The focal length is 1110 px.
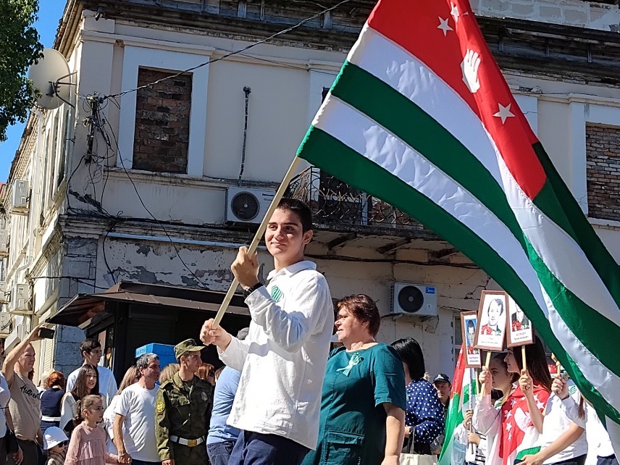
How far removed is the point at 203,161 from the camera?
21.4 meters

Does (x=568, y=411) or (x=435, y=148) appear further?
(x=568, y=411)

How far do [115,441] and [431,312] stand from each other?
38.5ft

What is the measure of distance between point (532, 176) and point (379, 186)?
29.2 inches

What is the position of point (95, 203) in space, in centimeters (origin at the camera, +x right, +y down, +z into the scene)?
(-388, -51, 2070)

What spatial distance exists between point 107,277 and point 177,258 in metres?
1.30

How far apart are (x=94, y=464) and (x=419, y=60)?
6.69 m

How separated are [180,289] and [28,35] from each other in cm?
668

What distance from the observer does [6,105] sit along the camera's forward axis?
21354 mm

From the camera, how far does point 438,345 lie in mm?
22122

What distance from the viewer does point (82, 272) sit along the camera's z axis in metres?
20.5

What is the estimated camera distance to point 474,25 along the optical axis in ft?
18.2

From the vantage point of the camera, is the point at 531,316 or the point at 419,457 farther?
the point at 419,457

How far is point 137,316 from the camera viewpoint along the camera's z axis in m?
18.1

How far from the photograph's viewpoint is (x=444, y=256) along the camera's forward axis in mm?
22382

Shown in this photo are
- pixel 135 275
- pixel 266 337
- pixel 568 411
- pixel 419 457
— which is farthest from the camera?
pixel 135 275

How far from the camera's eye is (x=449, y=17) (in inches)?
222

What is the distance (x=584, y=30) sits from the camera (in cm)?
2398

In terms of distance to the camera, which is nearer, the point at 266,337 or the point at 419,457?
the point at 266,337

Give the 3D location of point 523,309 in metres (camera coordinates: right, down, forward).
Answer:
(1.04, 0.38, 5.36)

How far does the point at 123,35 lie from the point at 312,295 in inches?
682

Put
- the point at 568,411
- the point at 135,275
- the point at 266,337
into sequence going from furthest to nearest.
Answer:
the point at 135,275
the point at 568,411
the point at 266,337

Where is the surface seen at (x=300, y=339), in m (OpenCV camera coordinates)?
(-0.04, 0.45, 4.69)
